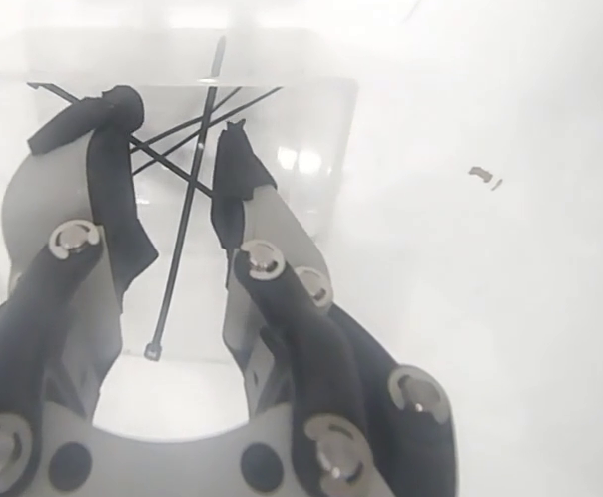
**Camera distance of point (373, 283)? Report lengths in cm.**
19.0

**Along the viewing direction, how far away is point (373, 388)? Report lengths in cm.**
8.5

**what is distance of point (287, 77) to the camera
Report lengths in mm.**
133

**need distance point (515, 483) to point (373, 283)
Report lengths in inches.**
5.7

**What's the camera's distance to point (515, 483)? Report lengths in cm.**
27.7

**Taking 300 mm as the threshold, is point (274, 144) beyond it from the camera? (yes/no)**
No

